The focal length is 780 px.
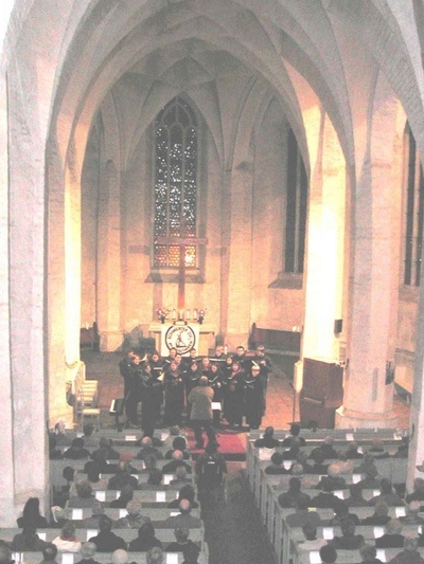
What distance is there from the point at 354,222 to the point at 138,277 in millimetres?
13053

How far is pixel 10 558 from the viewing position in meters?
8.87

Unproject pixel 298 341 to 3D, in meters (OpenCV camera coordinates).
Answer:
(3.16, 2.17, 28.71)

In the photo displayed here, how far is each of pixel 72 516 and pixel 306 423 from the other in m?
9.62

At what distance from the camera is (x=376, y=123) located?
1762 cm

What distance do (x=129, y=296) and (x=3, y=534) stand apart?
1964 centimetres

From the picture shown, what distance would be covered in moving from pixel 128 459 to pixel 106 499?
5.69 feet

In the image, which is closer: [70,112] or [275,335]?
[70,112]

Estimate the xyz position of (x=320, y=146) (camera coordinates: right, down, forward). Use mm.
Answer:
(3024, -3776, 21927)

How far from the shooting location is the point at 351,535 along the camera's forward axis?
385 inches

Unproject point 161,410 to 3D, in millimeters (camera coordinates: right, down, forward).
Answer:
(-1306, 3327, 20292)

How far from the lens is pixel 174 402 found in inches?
741

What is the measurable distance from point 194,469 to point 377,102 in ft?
29.3

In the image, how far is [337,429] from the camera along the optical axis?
17311mm

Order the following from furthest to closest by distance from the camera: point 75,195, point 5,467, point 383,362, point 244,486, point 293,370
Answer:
point 293,370, point 75,195, point 383,362, point 244,486, point 5,467

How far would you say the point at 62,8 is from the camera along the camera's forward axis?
39.3 feet

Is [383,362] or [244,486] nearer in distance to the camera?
[244,486]

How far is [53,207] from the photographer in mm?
17915

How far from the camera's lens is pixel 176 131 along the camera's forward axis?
30211 mm

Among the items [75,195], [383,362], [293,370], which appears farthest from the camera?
[293,370]

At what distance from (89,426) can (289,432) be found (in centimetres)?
398

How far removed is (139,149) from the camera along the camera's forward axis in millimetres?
29951

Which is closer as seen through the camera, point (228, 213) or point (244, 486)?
point (244, 486)
